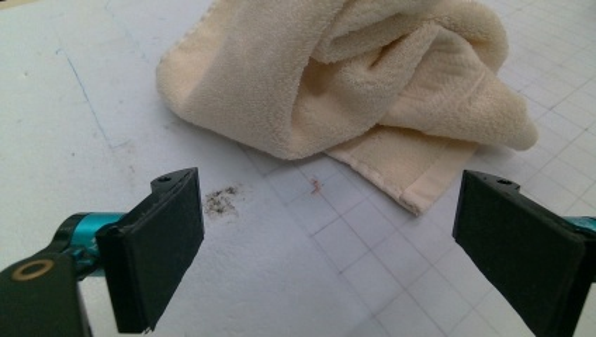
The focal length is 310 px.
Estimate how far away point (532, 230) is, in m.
0.069
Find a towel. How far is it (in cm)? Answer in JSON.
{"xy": [356, 80], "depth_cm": 15.9}
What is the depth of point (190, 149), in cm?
19.6
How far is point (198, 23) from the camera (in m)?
0.230
